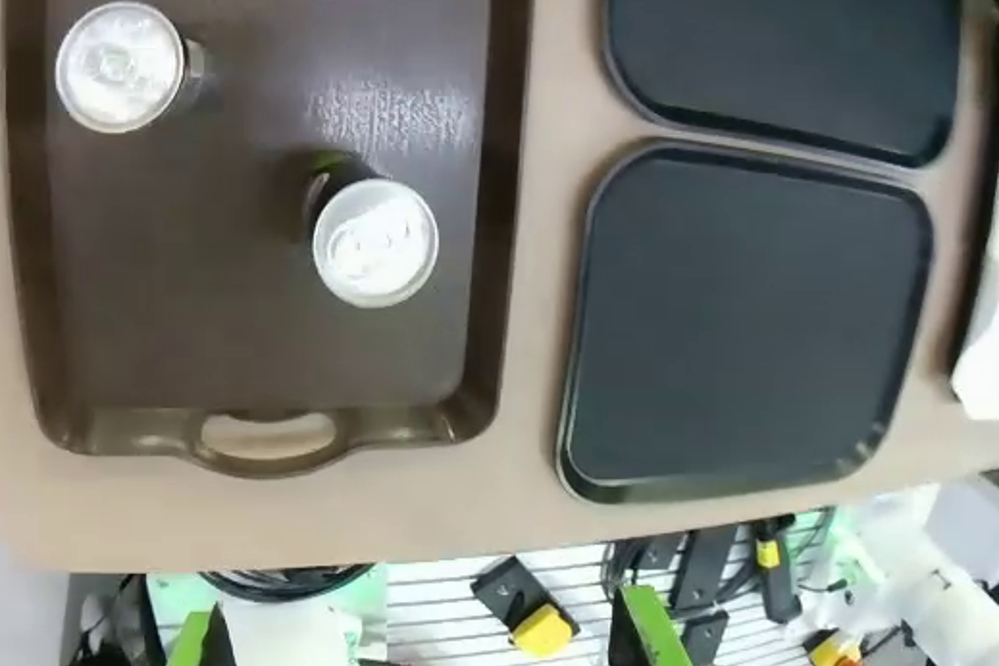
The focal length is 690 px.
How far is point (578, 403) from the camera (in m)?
0.473
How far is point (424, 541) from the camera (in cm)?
51.2
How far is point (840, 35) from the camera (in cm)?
37.2
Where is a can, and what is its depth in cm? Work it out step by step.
Location: (376, 243)
Edge pixels: (333, 292), (396, 181)
Size in pixels = √((396 - 333)² + (292 - 181)²) = 128 px
Physical size ≈ 5.2 cm
Depth = focal length · physical size / size in pixels = 690 · 5.2 / 128 = 28.0 cm
